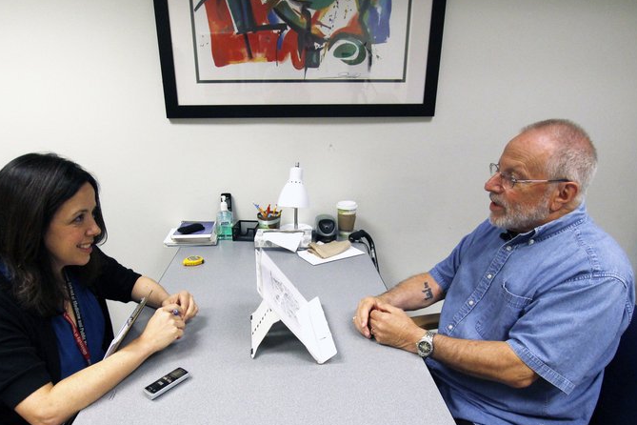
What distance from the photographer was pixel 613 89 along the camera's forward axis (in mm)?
1899

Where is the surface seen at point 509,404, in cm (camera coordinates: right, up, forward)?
(51, -52, 107)

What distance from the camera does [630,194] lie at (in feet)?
6.81

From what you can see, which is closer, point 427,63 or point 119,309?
point 427,63

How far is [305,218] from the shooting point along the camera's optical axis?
2.02 meters

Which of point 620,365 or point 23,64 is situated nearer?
point 620,365

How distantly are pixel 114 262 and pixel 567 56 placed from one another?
6.95 ft

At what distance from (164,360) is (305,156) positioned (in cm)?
117

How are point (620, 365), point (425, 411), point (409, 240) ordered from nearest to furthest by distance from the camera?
point (425, 411), point (620, 365), point (409, 240)

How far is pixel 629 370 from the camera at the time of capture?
1.03 metres

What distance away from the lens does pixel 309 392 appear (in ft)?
3.04

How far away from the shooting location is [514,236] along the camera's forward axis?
47.3 inches

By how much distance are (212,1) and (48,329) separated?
55.0 inches

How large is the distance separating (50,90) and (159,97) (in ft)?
1.60

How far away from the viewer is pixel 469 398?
3.76 ft

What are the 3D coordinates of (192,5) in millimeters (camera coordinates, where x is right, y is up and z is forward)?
(-539, 886, 1639)

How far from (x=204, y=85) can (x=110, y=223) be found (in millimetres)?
863

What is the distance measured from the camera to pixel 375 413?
874 mm

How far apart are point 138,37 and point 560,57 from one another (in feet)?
6.26

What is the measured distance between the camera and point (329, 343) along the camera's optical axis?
1098mm

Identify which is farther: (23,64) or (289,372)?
(23,64)

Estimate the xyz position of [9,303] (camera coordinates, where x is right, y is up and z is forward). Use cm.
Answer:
(-73, -21, 88)

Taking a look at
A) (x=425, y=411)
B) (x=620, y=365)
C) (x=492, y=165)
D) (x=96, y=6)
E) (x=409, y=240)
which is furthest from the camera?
(x=409, y=240)
